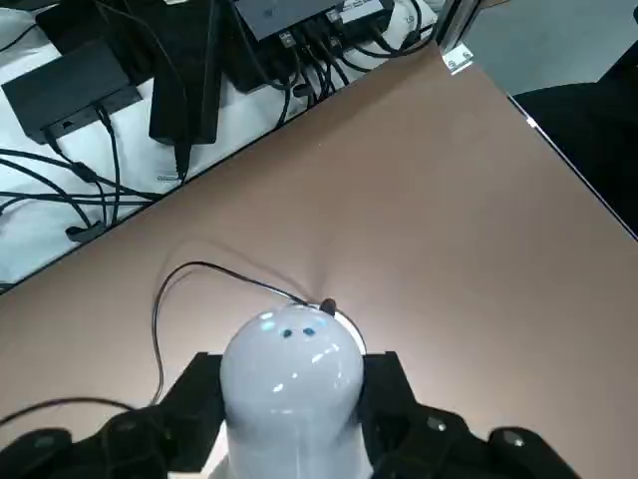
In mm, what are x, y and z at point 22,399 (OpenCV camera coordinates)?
(-342, 178, 437)

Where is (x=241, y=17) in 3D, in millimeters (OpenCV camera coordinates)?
(-107, -301, 510)

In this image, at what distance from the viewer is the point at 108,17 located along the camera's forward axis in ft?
1.54

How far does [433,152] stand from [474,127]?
79 millimetres

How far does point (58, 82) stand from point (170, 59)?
0.16 m

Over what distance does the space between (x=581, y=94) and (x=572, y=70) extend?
834 millimetres

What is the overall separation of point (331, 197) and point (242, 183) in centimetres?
12.2

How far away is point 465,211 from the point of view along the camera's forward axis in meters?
0.54

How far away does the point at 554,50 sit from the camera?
1.49 m

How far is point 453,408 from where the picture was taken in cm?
47.0

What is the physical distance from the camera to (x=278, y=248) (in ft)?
1.65

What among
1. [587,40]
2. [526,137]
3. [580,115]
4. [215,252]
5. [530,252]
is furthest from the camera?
[587,40]

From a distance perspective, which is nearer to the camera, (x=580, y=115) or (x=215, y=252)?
(x=215, y=252)

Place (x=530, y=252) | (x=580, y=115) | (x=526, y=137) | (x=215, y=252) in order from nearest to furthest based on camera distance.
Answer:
1. (x=215, y=252)
2. (x=530, y=252)
3. (x=526, y=137)
4. (x=580, y=115)

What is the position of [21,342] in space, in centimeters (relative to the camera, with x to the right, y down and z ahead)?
(-35.6, 11.7, 45.2)

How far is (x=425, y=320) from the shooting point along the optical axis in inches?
19.48

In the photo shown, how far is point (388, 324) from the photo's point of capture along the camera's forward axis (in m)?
0.49

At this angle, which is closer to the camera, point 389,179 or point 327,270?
point 327,270

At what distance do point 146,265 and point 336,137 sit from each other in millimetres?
310

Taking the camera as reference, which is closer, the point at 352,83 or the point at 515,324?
the point at 515,324

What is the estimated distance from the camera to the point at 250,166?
0.53m

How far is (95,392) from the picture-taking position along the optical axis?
1.458 ft

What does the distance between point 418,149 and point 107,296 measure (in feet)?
1.51
